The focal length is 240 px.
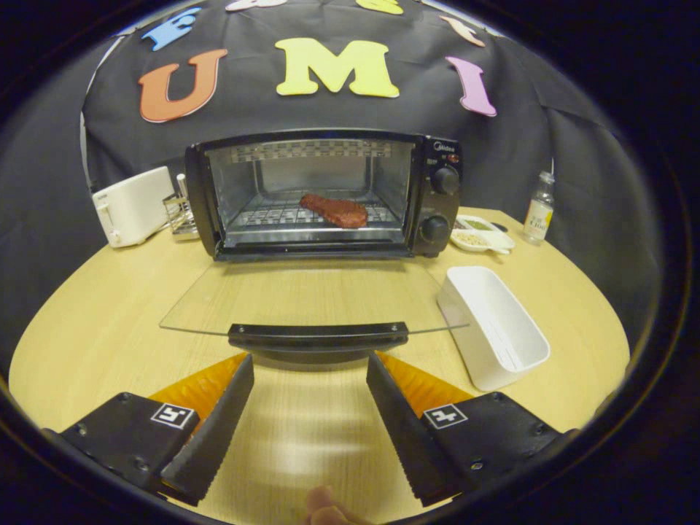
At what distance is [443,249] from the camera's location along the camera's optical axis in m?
0.316

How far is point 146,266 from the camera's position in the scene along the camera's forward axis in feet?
0.939

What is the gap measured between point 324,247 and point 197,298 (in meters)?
0.178

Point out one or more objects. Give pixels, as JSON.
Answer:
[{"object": "oven", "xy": [323, 194]}]

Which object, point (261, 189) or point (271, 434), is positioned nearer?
point (271, 434)

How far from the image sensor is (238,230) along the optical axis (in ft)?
1.001

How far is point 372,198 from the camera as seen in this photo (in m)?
0.428

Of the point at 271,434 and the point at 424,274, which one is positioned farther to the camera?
the point at 424,274

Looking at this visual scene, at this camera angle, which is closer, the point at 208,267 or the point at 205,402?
the point at 205,402

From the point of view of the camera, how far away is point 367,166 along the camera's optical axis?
17.28 inches

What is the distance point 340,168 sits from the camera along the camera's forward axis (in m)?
0.444

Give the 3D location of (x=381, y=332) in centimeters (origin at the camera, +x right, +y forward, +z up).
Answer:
(2.4, 16.2, -5.7)

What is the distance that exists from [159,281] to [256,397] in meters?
0.250

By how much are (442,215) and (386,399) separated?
257 mm

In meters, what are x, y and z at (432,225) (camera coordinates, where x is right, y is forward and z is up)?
(0.106, 0.285, 0.054)

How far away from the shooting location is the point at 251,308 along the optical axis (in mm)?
232

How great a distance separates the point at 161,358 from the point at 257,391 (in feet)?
0.360

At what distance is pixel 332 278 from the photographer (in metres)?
0.293
